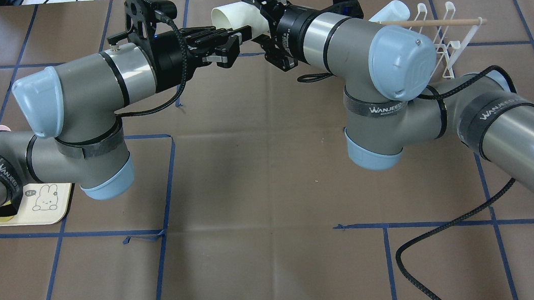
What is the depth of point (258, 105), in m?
0.917
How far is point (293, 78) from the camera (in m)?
0.948
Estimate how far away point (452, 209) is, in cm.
77.7
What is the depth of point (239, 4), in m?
0.576
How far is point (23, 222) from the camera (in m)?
0.815
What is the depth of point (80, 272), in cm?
77.1
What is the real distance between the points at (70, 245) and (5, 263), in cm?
14.6
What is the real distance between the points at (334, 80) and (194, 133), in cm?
39.2
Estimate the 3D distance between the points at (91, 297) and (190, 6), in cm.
82.1
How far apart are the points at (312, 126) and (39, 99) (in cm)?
62.5
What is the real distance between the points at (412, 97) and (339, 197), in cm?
44.6
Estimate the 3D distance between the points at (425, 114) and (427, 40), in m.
0.111
